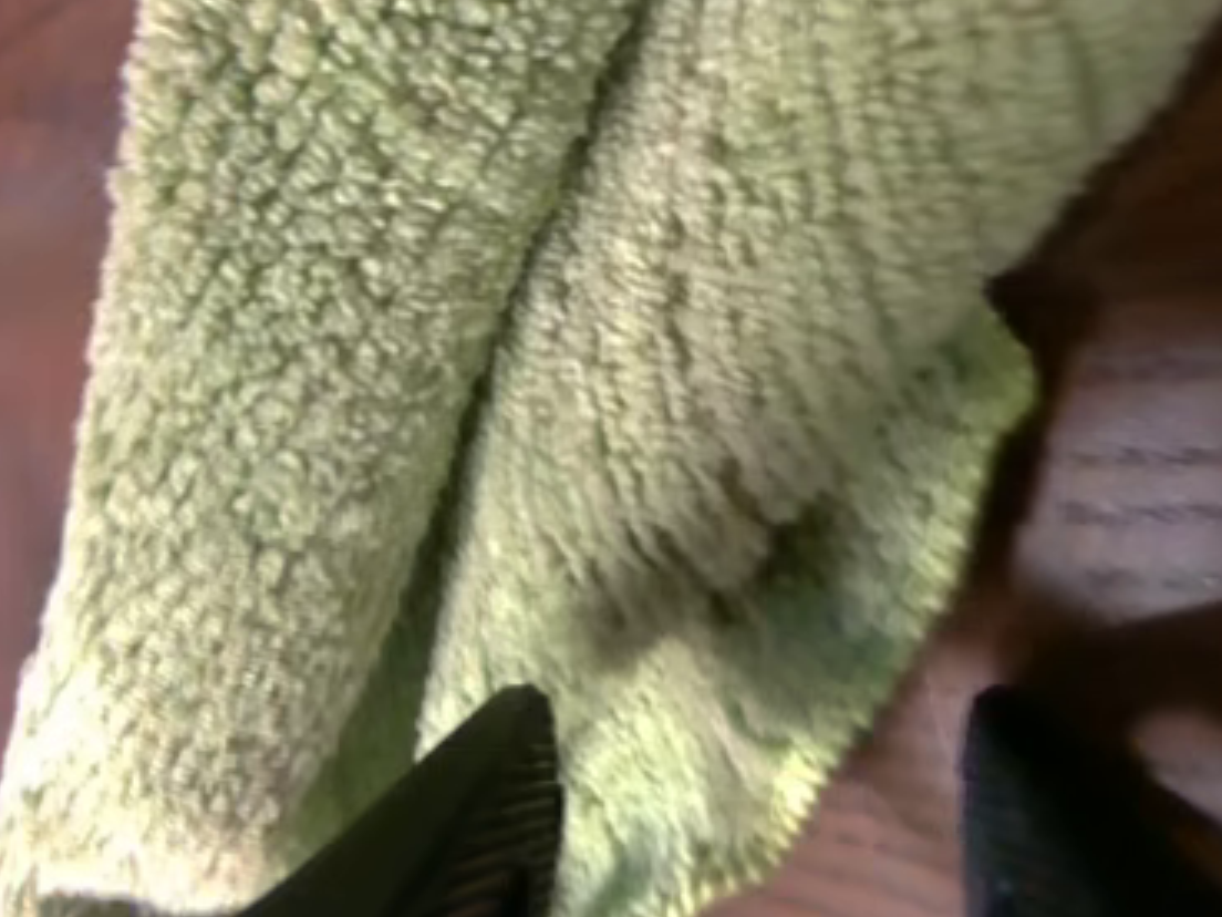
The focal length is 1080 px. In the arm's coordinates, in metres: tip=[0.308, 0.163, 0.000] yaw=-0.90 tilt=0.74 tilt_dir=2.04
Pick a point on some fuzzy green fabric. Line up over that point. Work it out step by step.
Fuzzy green fabric: at (639, 68)
Spot straight below the gripper: (794, 741)
Gap right in the picture ≈ -0.010 m
Gap up in the picture ≈ 0.060 m
Picture right, in the arm's axes = (cos(yaw), sin(yaw)) = (cos(-0.90), sin(-0.90)) = (0.622, -0.783)
Picture up, in the arm's axes = (-sin(yaw), cos(yaw)) = (0.783, 0.622)
Move = gap right × picture right + gap up × picture up = -0.010 × (0.622, -0.783) + 0.060 × (0.783, 0.622) = (0.041, 0.045) m
New position = tip + move = (0.308, 0.163) + (0.041, 0.045) = (0.349, 0.208) m
Length of the move = √(0.041² + 0.045²) = 0.061 m
Lined up before moving (within 0.02 m)? 0.061 ≥ 0.02, so no
